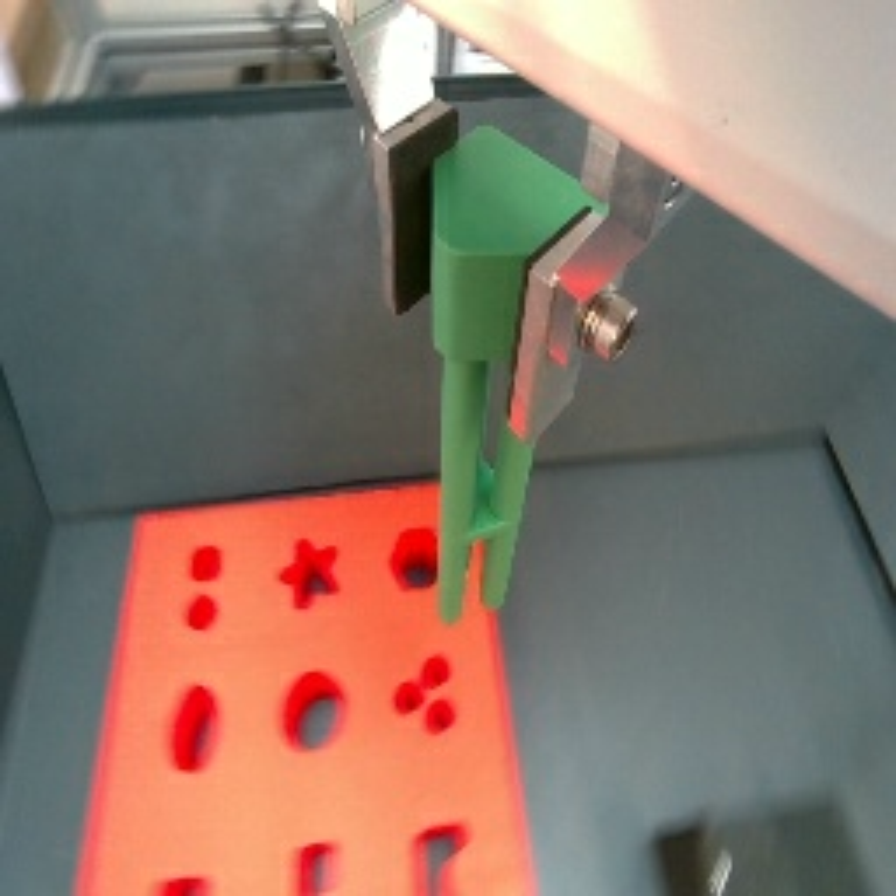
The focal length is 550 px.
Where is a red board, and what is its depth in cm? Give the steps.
Location: (292, 708)
Edge pixels: (110, 691), (505, 691)
Apparent span = 505 - 110 = 395 px
Physical span ≈ 23.6 cm
Distance from the camera = focal length · physical span / apparent span = 550 · 23.6 / 395 = 32.9 cm
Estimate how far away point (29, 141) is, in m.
0.36
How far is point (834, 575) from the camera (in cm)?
42.3
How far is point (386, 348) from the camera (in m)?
0.42
